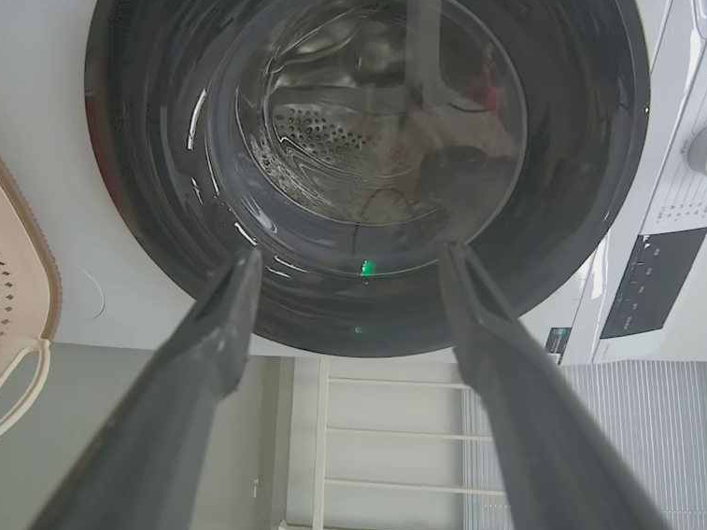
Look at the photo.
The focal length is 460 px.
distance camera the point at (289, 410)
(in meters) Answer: approximately 2.097 m
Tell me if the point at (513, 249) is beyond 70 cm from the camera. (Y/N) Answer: N
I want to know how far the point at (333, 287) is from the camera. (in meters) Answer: approximately 0.528 m
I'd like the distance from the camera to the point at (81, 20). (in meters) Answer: approximately 0.387 m
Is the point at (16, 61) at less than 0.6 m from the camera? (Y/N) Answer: Y
